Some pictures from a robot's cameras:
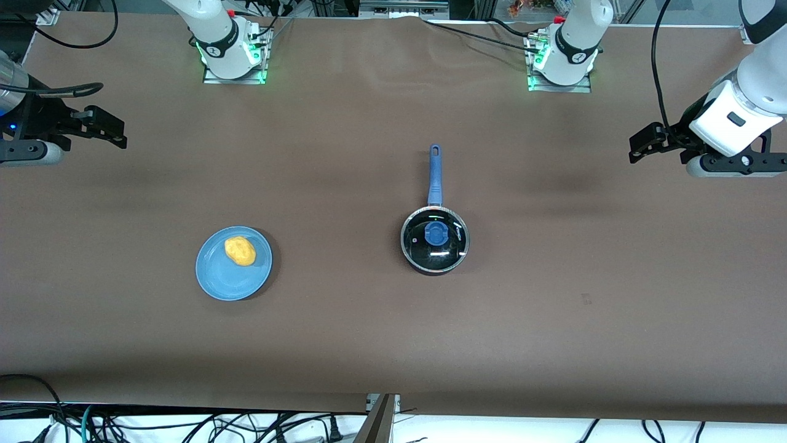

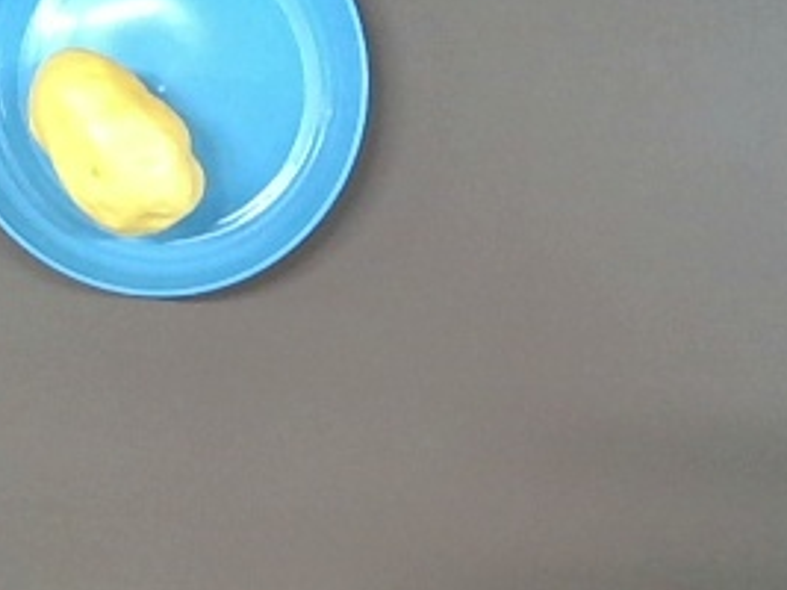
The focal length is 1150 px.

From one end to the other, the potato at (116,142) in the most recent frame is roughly 91 millimeters.
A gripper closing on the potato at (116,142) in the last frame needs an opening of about 57 millimeters.
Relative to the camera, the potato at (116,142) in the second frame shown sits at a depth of 506 millimeters.
